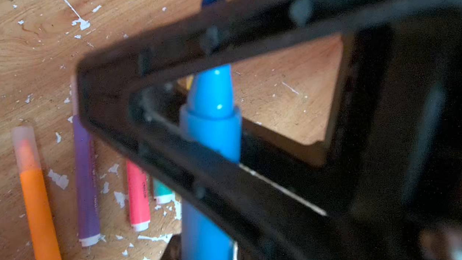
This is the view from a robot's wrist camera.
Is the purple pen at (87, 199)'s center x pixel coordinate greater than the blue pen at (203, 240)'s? No
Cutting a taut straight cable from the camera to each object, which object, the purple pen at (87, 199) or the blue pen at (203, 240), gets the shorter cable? The blue pen
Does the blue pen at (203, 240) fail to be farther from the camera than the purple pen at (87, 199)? Yes
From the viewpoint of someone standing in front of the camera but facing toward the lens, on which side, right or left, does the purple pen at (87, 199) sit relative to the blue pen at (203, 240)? Right
